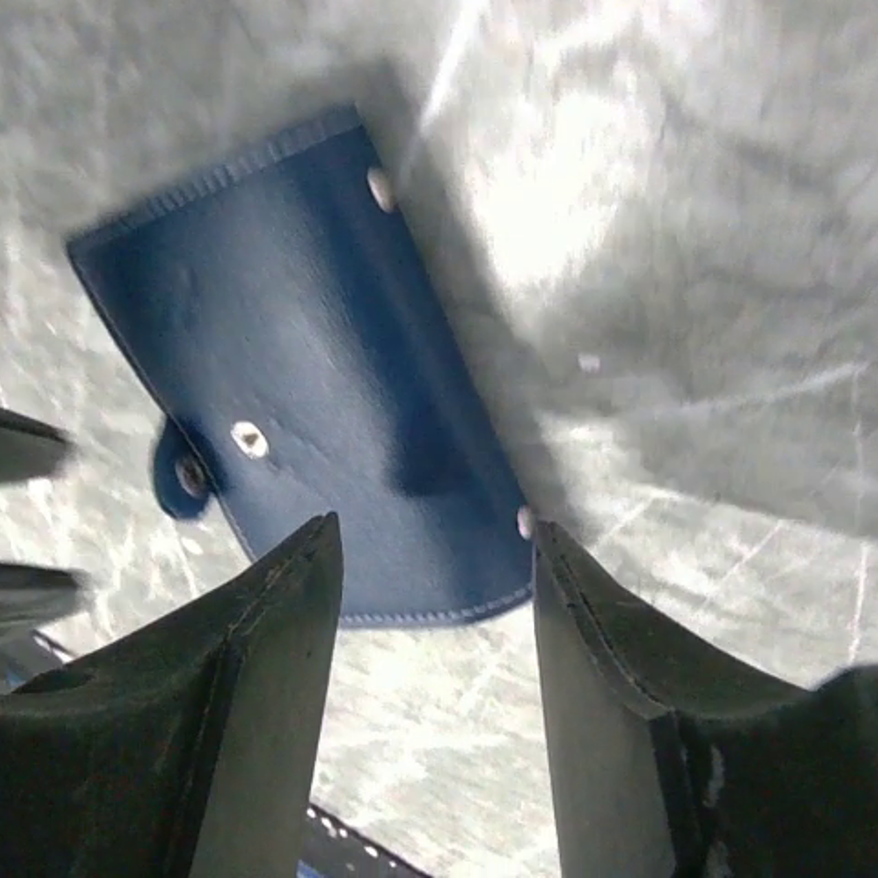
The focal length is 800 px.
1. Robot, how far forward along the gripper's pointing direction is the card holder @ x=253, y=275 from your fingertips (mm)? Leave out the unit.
41
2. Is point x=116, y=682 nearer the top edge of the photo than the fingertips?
no
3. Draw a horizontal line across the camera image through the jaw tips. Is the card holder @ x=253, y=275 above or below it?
above
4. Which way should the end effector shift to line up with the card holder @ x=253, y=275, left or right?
left
